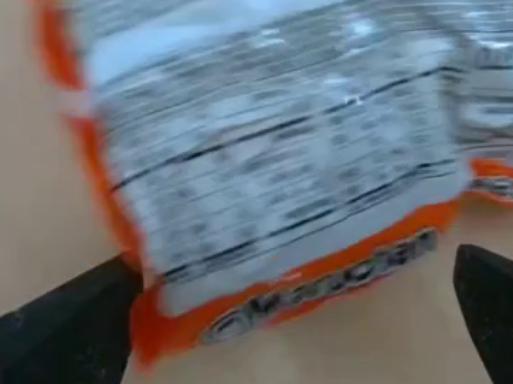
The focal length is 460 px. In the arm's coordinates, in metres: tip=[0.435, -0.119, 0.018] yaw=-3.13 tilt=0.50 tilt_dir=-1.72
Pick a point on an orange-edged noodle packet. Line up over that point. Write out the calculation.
Orange-edged noodle packet: at (285, 155)
Where the gripper would land: (299, 276)
Offset right in the picture ~ -0.007 m
Offset up in the picture ~ 0.025 m
Picture right, in the arm's axes = (cos(yaw), sin(yaw)) = (cos(-3.13), sin(-3.13)) = (-1.000, -0.012)
Picture up, in the arm's axes = (-sin(yaw), cos(yaw)) = (0.012, -1.000)
Move = offset right * picture right + offset up * picture up = -0.007 * (-1.000, -0.012) + 0.025 * (0.012, -1.000) = (0.007, -0.025) m
Target = tip + move = (0.435, -0.119) + (0.007, -0.025) = (0.442, -0.144) m
Length of the move = sqrt(0.007**2 + (-0.025)**2) = 0.026 m
Lined up already (within 0.02 m)? 0.026 >= 0.02, so no
